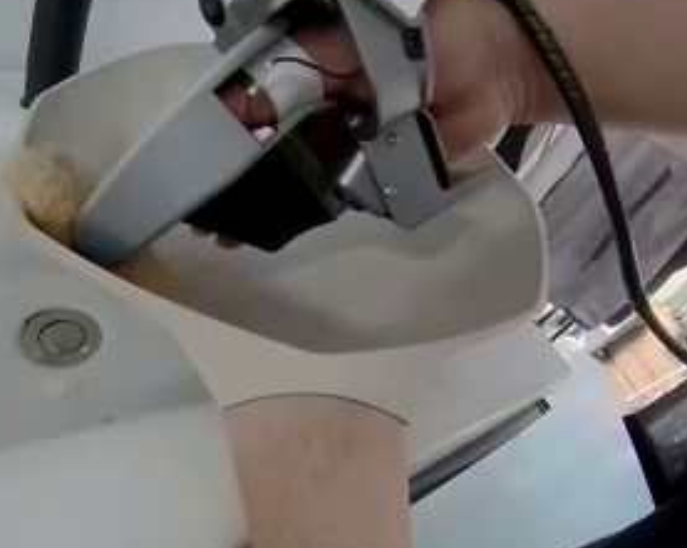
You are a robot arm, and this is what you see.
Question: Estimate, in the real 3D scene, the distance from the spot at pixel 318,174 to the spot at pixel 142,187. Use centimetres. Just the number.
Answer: 7.1

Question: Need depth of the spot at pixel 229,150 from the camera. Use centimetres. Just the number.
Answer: 12.5

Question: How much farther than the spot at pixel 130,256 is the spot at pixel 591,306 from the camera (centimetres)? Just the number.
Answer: 50.4

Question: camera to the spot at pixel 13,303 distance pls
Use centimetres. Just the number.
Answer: 25.0

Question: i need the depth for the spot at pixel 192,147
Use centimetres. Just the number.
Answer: 12.1

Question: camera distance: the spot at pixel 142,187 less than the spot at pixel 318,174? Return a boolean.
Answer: true

